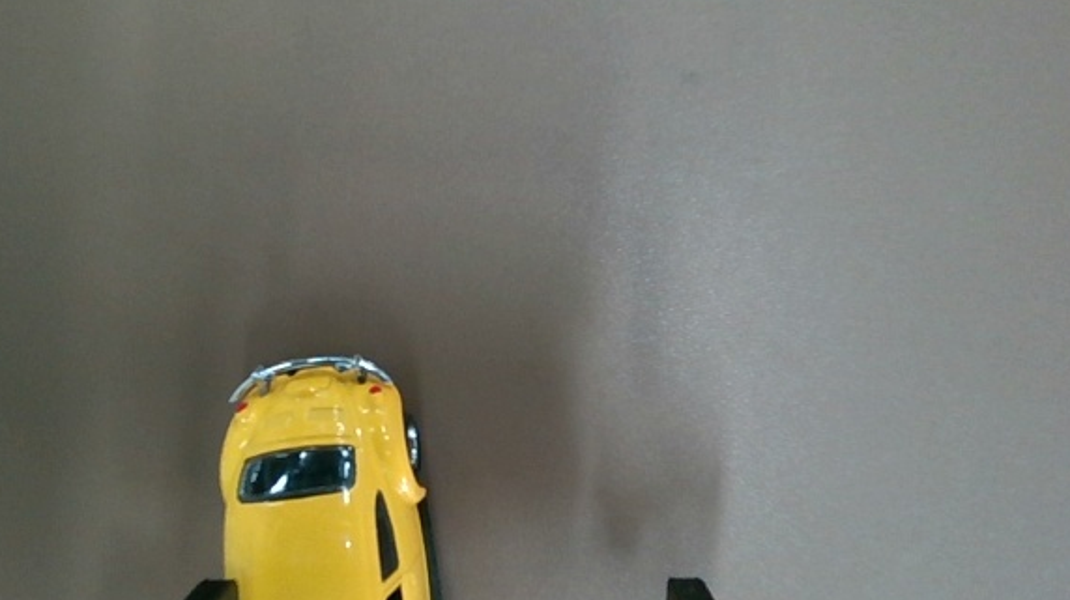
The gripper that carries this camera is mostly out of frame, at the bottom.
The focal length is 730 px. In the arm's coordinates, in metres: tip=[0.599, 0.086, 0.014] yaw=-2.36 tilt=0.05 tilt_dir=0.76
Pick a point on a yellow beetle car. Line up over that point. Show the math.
Yellow beetle car: pixel (332, 561)
Spot straight below the gripper: (463, 560)
Error right in the image ≈ -0.024 m
Error up in the image ≈ 0.013 m
Image right, in the arm's axes = (cos(yaw), sin(yaw)) = (cos(-2.36), sin(-2.36)) = (-0.710, -0.704)
Image up, in the arm's axes = (-sin(yaw), cos(yaw)) = (0.704, -0.710)
Move = error right * image right + error up * image up = -0.024 * (-0.710, -0.704) + 0.013 * (0.704, -0.710) = (0.026, 0.008) m
New position = tip + move = (0.599, 0.086) + (0.026, 0.008) = (0.625, 0.094) m
Distance to move = sqrt(0.026^2 + 0.008^2) = 0.027 m
Already lined up (within 0.02 m)? 0.027 >= 0.02, so no
